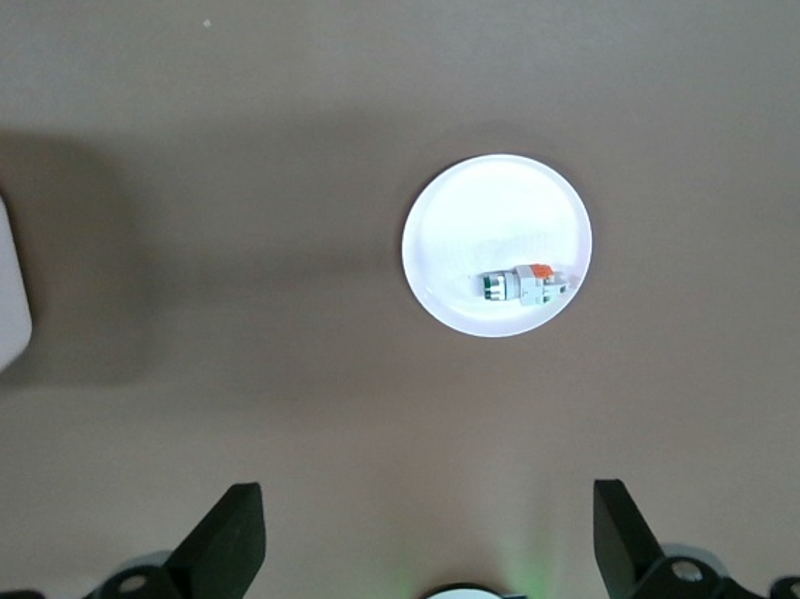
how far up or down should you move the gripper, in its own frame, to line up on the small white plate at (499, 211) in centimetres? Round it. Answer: Up: 9 cm.
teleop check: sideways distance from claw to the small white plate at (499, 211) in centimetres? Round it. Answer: Right: 5 cm.
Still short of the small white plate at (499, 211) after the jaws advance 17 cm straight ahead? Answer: Yes.
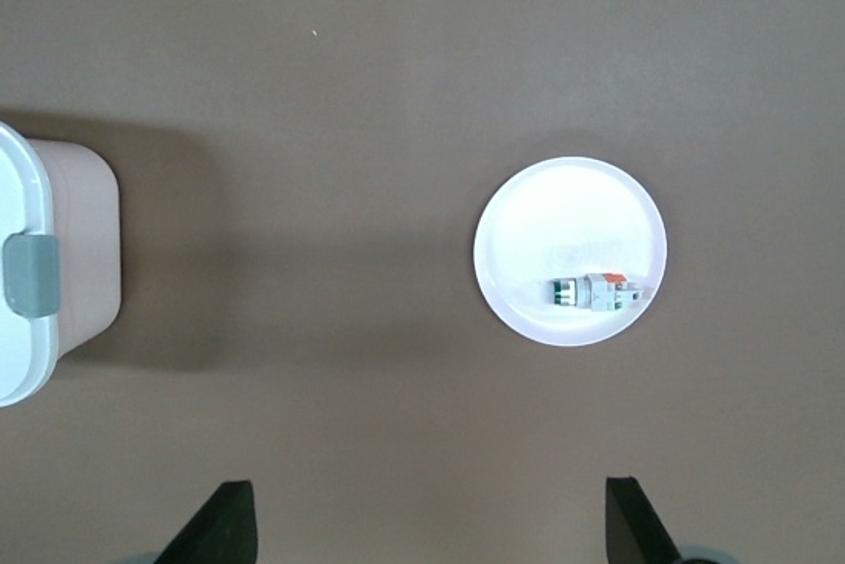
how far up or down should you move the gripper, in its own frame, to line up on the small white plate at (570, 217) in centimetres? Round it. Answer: Up: 6 cm.
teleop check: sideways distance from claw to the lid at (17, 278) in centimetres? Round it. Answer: Left: 33 cm.
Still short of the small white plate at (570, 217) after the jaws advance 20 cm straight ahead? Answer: Yes.
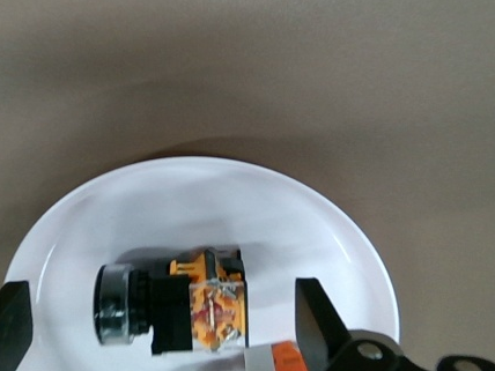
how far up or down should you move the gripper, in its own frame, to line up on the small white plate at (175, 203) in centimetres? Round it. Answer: Up: 2 cm.
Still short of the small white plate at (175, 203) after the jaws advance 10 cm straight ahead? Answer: No.
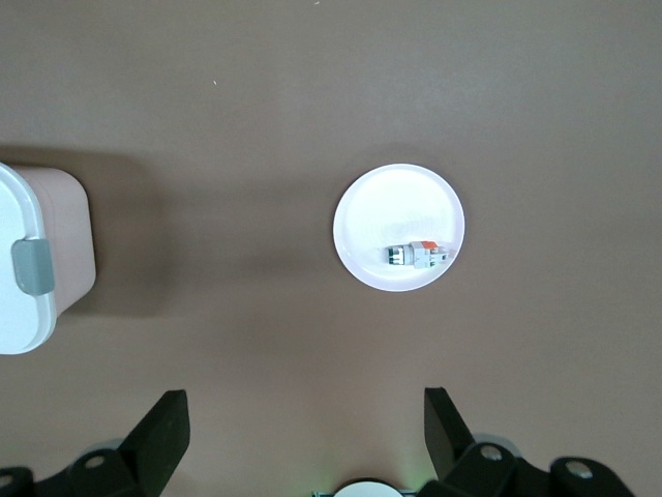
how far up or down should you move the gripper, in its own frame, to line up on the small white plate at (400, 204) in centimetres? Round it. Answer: Up: 8 cm.
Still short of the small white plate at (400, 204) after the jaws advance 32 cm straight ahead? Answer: Yes.
